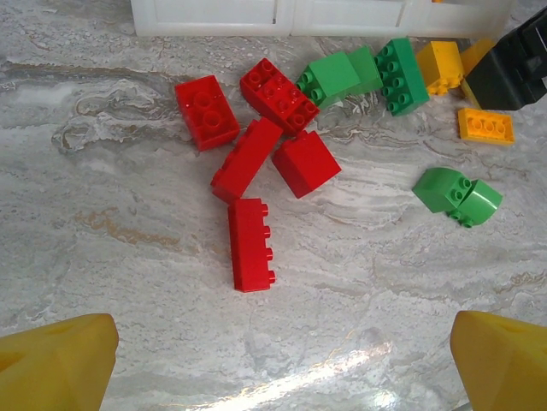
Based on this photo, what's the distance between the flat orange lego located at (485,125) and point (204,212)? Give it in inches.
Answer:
11.9 in.
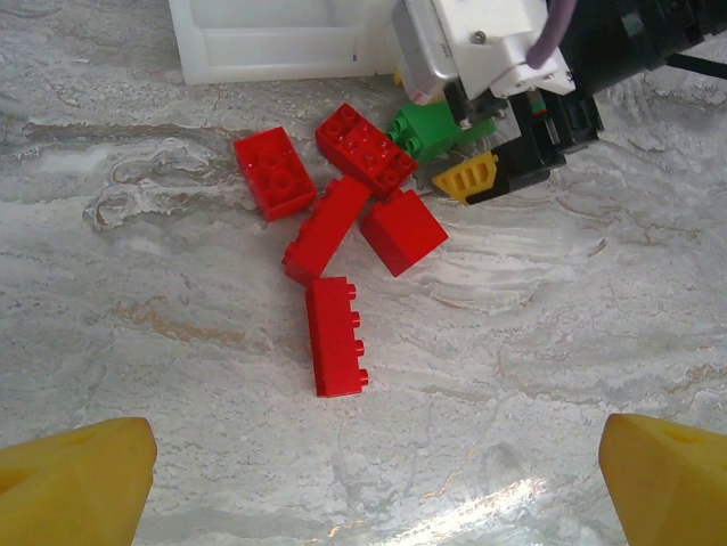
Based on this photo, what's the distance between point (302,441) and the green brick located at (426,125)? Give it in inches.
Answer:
8.2 in.
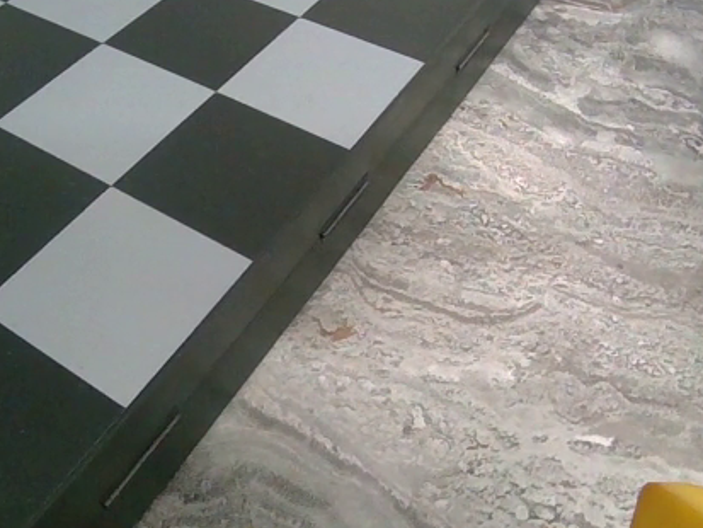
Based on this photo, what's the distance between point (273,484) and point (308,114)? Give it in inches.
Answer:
3.5 in.
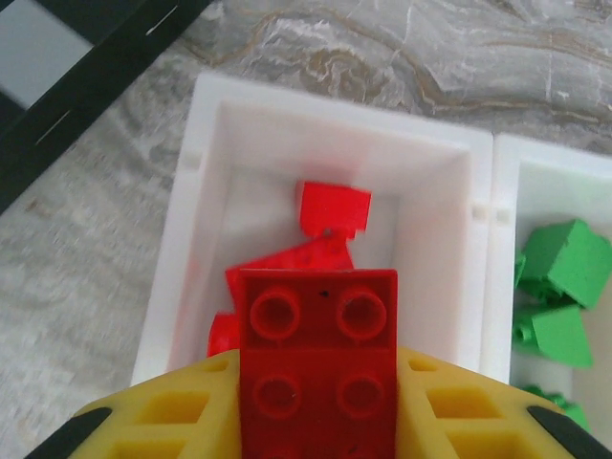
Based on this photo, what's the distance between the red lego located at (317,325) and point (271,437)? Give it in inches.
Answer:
0.9 in.
